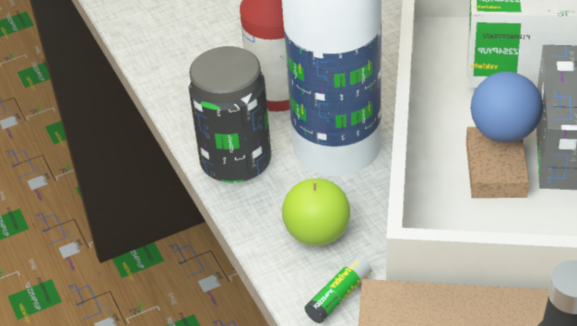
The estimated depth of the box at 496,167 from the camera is 1102 millimetres.
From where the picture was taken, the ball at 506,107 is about 1078 millimetres away.
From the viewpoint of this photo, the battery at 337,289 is 1017 millimetres away.
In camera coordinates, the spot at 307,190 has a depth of 1051 millimetres.
